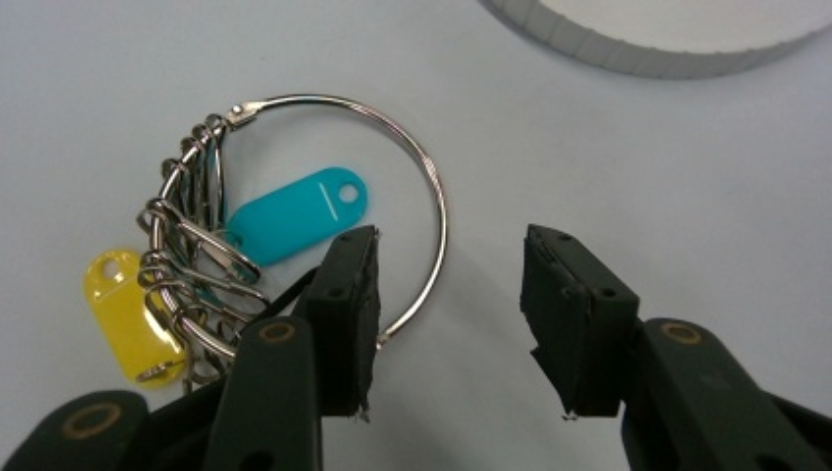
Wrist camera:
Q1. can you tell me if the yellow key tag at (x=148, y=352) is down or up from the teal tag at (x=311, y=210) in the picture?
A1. down

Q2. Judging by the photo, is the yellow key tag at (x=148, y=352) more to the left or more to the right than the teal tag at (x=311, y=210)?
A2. left

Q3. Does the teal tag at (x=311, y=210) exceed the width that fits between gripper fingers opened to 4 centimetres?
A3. no

